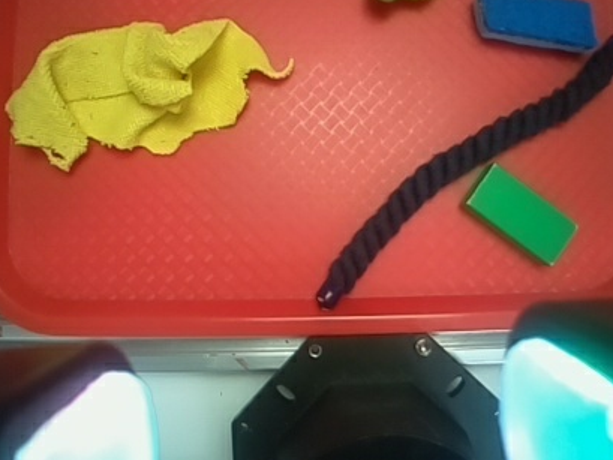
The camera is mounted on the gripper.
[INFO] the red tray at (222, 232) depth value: 29.0 centimeters.
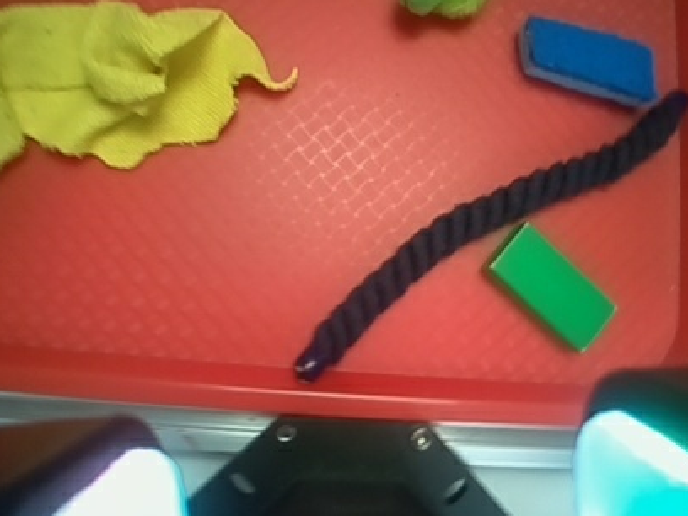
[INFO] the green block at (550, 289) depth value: 25.7 centimeters.
